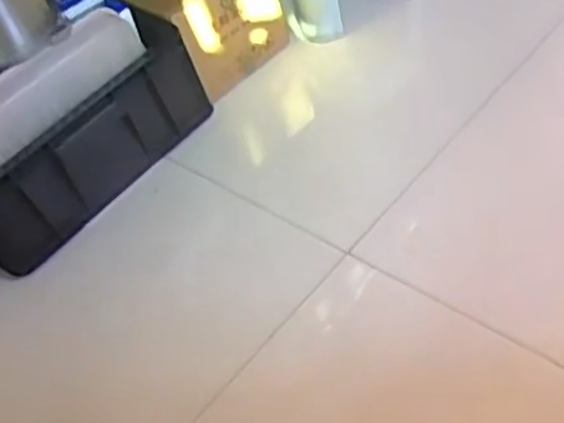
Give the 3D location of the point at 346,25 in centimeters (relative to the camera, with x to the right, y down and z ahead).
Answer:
(11.6, -31.0, 128.8)

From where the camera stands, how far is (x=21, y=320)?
39.48 inches

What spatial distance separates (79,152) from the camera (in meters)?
1.09

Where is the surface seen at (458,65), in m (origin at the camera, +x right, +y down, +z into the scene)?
(0.325, -0.266, 1.345)

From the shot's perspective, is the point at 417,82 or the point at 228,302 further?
the point at 417,82

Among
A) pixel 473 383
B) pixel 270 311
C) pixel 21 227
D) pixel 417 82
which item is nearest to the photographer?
pixel 473 383

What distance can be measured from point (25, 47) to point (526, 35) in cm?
81.9

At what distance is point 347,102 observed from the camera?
1348mm

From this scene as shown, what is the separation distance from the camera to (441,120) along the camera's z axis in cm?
137.4

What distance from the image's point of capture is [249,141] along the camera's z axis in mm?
1298

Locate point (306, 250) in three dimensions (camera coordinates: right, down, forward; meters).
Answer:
(0.037, 0.054, 1.009)

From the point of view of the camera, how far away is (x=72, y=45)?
105.5 centimetres

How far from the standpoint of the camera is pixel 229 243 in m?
1.06

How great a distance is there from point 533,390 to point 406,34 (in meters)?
0.72

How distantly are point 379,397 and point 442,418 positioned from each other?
7.8cm

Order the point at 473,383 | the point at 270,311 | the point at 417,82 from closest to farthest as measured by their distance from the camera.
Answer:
the point at 473,383
the point at 270,311
the point at 417,82

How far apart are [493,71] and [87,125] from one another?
0.71 meters

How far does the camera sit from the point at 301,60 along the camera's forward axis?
131.3 cm

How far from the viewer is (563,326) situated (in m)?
0.86

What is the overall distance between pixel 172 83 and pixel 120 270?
291 millimetres

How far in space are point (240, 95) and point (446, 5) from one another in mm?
386

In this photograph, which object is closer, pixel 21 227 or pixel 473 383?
pixel 473 383

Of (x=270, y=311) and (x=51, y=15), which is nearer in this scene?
(x=270, y=311)
